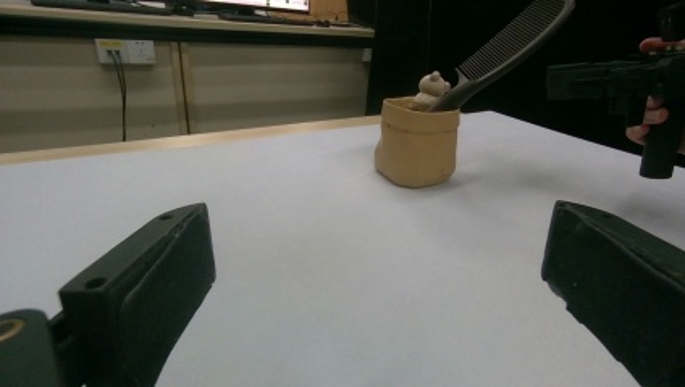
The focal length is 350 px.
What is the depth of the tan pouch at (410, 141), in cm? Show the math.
Real span ~ 7.7 cm
Endpoints: (379, 139), (456, 146)
Apparent span = sqrt((456 - 379)**2 + (146 - 139)**2) = 77 px
Distance = focal length * real span / apparent span = 350 * 7.7 / 77 = 35.0 cm
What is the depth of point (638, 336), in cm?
6.6
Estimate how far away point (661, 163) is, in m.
0.317
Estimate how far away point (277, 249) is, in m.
0.248
